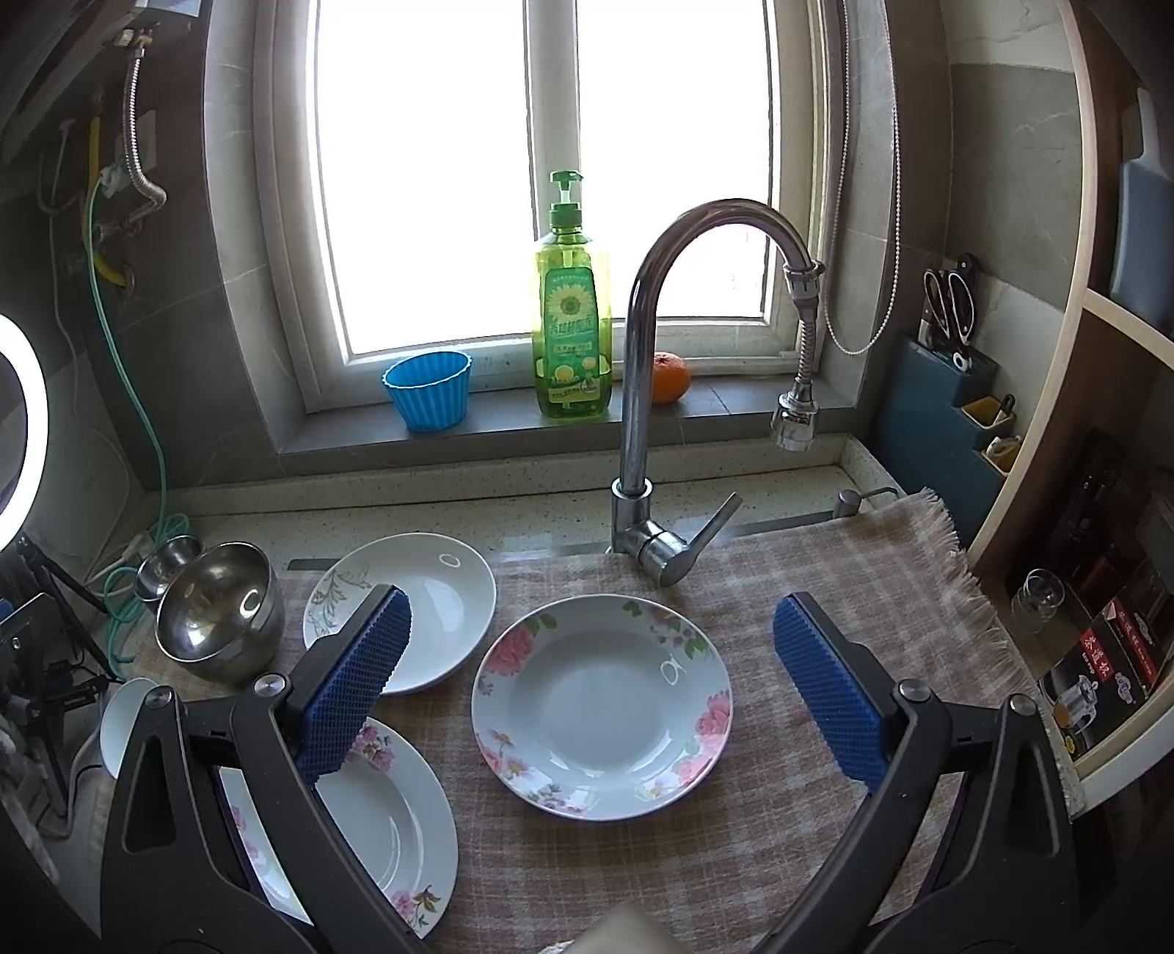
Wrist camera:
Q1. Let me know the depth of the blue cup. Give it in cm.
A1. That's 48.4 cm.

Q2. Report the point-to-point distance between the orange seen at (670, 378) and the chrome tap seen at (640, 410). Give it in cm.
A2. Estimated: 20.4 cm.

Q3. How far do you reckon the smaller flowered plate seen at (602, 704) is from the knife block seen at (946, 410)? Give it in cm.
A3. It's about 48.8 cm.

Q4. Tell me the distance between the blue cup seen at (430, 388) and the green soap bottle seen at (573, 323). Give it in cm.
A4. Approximately 17.5 cm.

